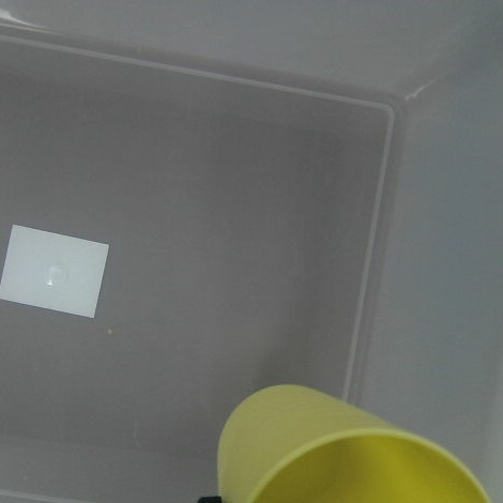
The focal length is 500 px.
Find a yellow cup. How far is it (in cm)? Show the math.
Location: (301, 452)
Edges: (219, 449), (443, 449)
Size in pixels = 443 - 219 = 224 px
Actual size ≈ 7.9 cm
Depth = focal length × actual size / size in pixels = 500 × 7.9 / 224 = 17.6 cm
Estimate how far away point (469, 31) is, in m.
0.177
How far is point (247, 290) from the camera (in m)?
0.234
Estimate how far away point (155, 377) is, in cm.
23.4
